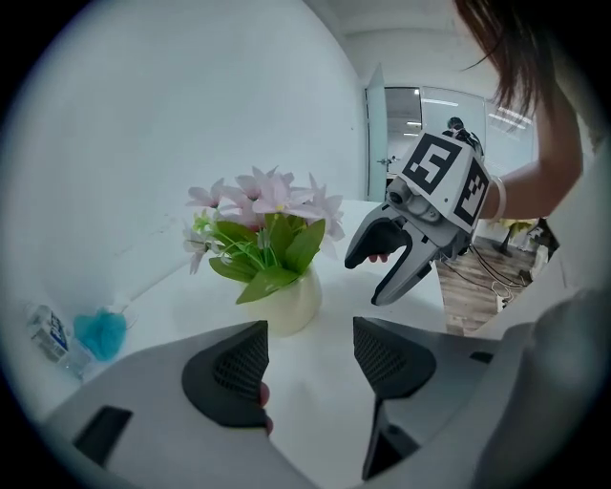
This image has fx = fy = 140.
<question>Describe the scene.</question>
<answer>A potted arrangement of pale pink flowers with green leaves stands on a white table beside a white wall. Two grippers with dark jaws are in view, one in the foreground and another, carrying black-and-white markers, held by a person on the right. A doorway and glass panels are visible in the background.</answer>
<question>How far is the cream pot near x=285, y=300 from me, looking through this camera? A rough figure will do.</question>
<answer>16 centimeters</answer>
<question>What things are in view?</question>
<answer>Pink flowers in a cream pot, a white table, two grippers, a person's arm and hair, a blue object, a small clear item with a label, a door and some cables.</answer>
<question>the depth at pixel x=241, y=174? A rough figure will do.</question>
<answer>48 centimeters</answer>
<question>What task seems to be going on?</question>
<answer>Handling or arranging potted flowers with grippers.</answer>
